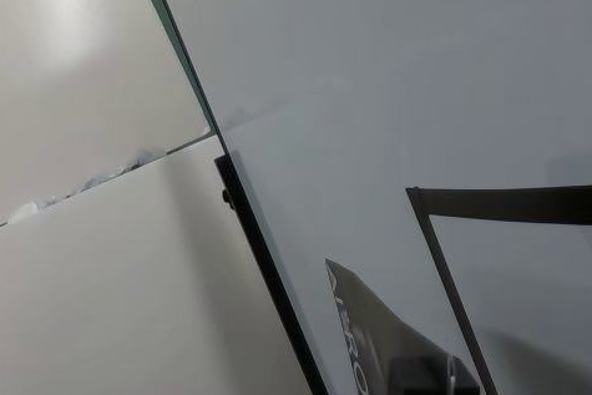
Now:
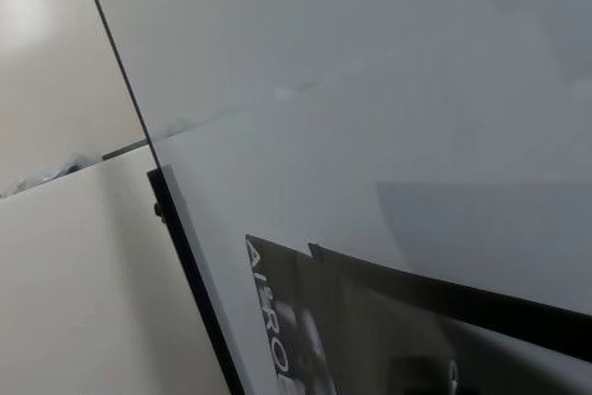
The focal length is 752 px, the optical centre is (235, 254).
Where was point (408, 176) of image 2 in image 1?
[537, 84]
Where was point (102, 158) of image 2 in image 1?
[168, 153]
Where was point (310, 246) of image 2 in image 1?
[407, 189]
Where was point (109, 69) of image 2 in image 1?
[168, 67]
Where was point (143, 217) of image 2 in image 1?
[212, 207]
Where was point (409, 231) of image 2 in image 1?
[537, 145]
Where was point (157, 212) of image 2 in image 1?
[226, 199]
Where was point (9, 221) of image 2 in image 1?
[79, 218]
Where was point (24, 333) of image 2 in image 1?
[97, 328]
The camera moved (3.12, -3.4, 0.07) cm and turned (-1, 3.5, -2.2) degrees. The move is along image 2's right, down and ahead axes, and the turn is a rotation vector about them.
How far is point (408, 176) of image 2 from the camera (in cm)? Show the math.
Match in image 1: (537, 84)
Lens distortion: small
Corrected for the turn = (537, 84) rotated by (1, -3.5, 2.2) degrees = (492, 85)
Parallax in y = 85 − 176 = -91 px
Pixels from centre = 85 − 254 = -169 px
Depth = (focal length × move down − pixels from centre × move ahead) / parallax = (752 × (-3.4) − (-169) × 0.07) / (-91) = (-2556.8 − (-11.83)) / (-91) = -2544.97 / (-91) = 28.0 cm
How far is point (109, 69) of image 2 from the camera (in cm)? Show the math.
Match in image 1: (168, 67)
Lens distortion: small
Corrected for the turn = (168, 67) rotated by (1, -3.5, 2.2) degrees = (129, 48)
Parallax in y = 48 − 69 = -21 px
Pixels from centre = 48 − 254 = -206 px
Depth = (focal length × move down − pixels from centre × move ahead) / parallax = (752 × (-3.4) − (-206) × 0.07) / (-21) = (-2556.8 − (-14.42)) / (-21) = -2542.38 / (-21) = 121.1 cm
